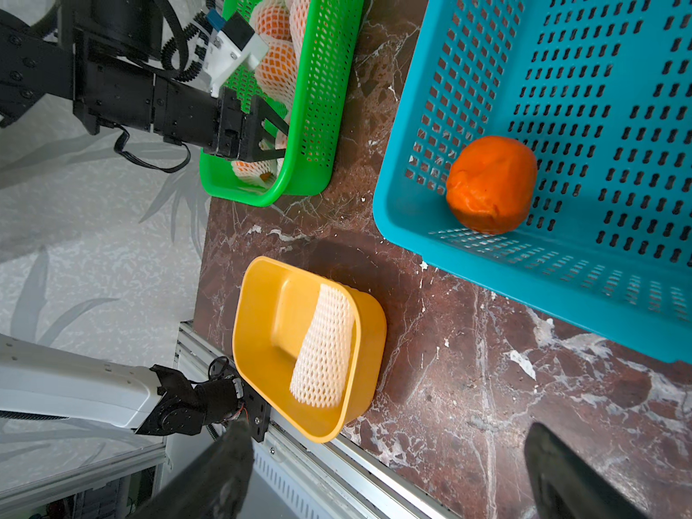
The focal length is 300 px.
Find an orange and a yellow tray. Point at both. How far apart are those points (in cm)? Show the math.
Orange: pixel (493, 176), depth ~ 22.1 cm
Yellow tray: pixel (279, 289), depth ~ 46.7 cm
Gap in the image plane ~ 26.6 cm
Depth gap = 46.7 - 22.1 = 24.6 cm
Distance = sqrt(gap in the image plane**2 + depth gap**2) = sqrt(26.6**2 + 24.6**2) = 36.2 cm
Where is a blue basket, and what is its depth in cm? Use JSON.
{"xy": [656, 101], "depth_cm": 21.9}
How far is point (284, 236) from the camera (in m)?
0.498
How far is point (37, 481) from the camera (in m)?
0.575
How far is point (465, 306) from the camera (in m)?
0.299
